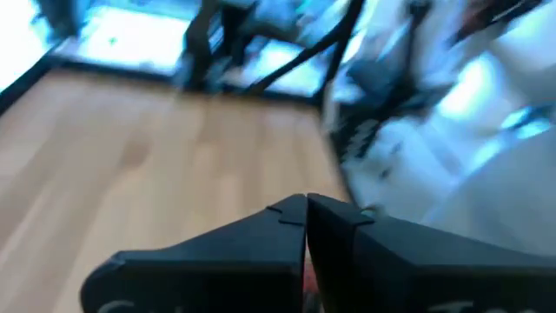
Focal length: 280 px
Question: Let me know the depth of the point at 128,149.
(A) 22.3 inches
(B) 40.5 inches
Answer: A

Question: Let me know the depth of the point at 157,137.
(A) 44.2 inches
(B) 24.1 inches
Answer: B

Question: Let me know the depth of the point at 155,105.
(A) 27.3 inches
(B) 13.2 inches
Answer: A

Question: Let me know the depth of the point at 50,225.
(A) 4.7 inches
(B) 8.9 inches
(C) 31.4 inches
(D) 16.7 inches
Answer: D

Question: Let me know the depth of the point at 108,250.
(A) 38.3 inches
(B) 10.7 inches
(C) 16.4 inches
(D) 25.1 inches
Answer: C

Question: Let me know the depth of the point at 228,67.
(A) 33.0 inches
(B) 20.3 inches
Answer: A

